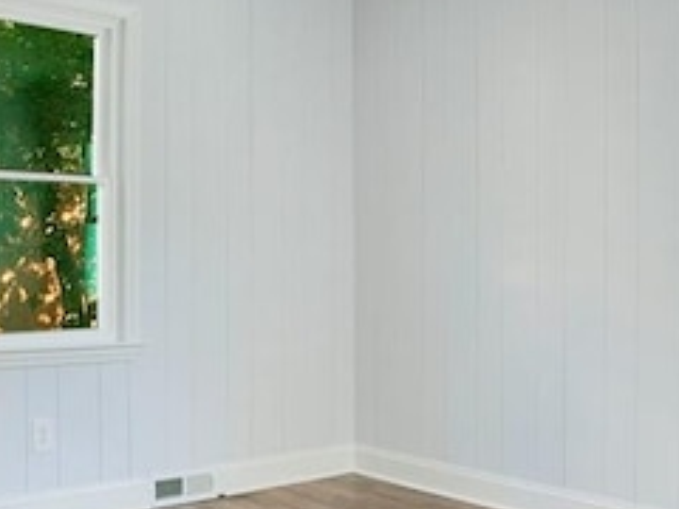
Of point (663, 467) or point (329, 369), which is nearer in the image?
point (663, 467)

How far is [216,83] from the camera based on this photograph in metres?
4.59

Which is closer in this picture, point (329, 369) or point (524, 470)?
point (524, 470)

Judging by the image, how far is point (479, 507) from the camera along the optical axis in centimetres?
435

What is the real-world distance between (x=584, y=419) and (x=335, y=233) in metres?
1.69

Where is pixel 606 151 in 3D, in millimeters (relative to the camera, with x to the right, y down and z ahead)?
(1110, -430, 3984)

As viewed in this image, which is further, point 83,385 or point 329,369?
point 329,369

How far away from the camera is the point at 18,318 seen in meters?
3.94

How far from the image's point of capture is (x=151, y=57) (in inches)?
171

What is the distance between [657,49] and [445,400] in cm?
189

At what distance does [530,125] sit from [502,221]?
46 centimetres

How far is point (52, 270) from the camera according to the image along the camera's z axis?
13.3ft

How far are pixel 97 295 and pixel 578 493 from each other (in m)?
2.26

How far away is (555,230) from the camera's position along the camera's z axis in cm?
418

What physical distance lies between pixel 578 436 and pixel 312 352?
4.90ft

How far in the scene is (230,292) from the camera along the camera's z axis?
462 centimetres

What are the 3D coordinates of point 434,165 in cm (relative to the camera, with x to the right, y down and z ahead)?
(47, -44, 473)

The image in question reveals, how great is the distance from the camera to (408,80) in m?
4.86

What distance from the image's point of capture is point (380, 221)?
5009 millimetres

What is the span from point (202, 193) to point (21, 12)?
3.81 feet

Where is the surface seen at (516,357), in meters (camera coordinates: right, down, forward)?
(0.80, 0.47, 4.32)
